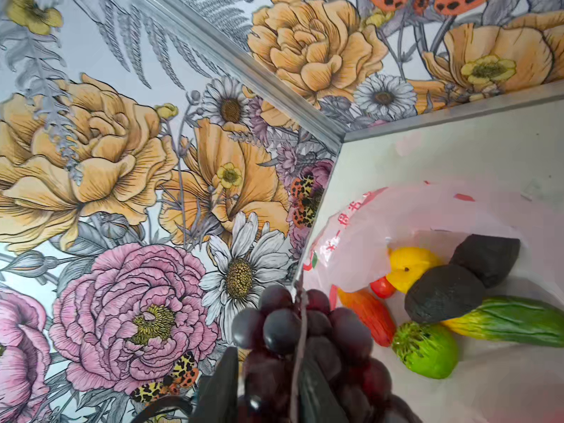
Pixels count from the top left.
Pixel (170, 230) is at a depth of 0.512 metres.
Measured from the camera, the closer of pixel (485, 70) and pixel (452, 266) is pixel (452, 266).
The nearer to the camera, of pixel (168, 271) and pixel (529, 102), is pixel (529, 102).
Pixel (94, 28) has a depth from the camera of 0.410 metres.
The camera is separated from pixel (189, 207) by 0.527 metres.
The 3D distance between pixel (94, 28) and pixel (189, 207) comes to 0.340 metres.
